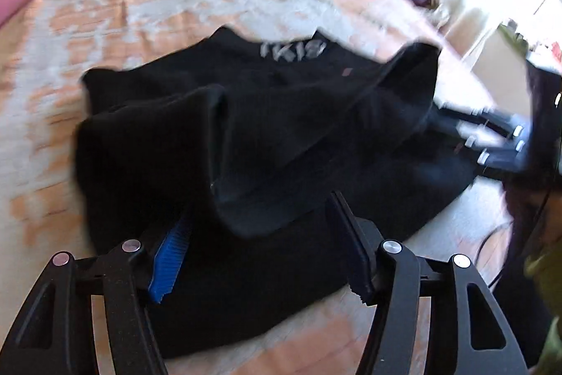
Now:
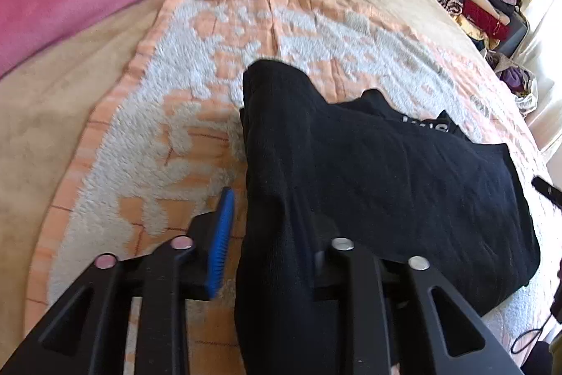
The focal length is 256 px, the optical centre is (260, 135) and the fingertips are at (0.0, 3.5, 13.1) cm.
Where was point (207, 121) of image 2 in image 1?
[63, 106]
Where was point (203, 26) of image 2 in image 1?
[59, 22]
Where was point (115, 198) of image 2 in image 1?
[6, 202]
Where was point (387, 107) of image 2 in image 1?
[240, 41]
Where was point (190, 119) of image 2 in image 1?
[49, 110]
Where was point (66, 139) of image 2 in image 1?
out of view
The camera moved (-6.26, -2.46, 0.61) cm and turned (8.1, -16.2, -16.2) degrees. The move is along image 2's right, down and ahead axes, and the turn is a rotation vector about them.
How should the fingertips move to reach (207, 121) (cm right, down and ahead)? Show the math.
Same point in image 1: (63, 106)
Lens distortion: too large to triangulate
Depth ≈ 20.6 cm
Right of the camera = (x − centre x) × depth ÷ focal length = (207 − 260) × 20.6 ÷ 256 = -4.3 cm
Down from the camera = (y − centre y) × depth ÷ focal length = (121 − 135) × 20.6 ÷ 256 = -1.1 cm
Offset = (right, down, depth) − fingertips = (-4.3, -1.1, 20.6) − (0.0, 3.5, 13.1) = (-4.3, -4.6, 7.5) cm
Would the fingertips close on that exact spot? no
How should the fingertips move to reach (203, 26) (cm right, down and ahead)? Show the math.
Same point in image 1: (59, 22)
Lens distortion: too large to triangulate
Depth ≈ 29.3 cm
Right of the camera ≈ -7.2 cm
Down from the camera ≈ -13.5 cm
Offset = (right, down, depth) − fingertips = (-7.2, -13.5, 29.3) − (0.0, 3.5, 13.1) = (-7.2, -17.0, 16.2) cm
Would the fingertips close on that exact spot? no
